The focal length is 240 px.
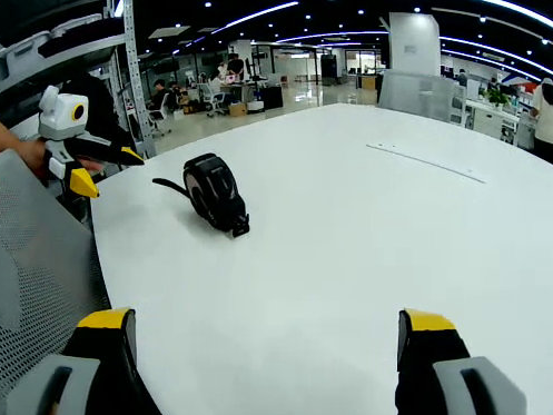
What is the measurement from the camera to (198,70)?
5.034 meters

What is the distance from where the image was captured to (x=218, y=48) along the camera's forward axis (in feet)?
16.687

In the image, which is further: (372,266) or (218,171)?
(218,171)

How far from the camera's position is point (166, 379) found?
13.4cm

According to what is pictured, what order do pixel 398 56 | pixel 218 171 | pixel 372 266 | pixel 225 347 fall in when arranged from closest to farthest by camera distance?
1. pixel 225 347
2. pixel 372 266
3. pixel 218 171
4. pixel 398 56

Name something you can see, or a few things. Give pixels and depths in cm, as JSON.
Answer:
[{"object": "tape measure", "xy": [215, 191], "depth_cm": 27.1}]

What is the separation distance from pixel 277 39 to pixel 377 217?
6.595 meters

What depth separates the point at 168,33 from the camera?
13.212 feet

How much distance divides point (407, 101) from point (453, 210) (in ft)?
3.879

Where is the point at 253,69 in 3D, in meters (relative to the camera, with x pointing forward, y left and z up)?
(5.011, 0.518, 3.341)

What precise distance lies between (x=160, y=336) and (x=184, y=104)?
227.35 inches

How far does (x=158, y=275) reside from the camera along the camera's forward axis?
0.232 metres

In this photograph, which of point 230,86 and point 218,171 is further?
point 230,86

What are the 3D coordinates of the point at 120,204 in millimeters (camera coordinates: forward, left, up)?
(378, 294, 5)

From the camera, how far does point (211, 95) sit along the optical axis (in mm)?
4452

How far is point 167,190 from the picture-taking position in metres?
0.406

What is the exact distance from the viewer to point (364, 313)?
0.184 metres

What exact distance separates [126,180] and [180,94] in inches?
218.69
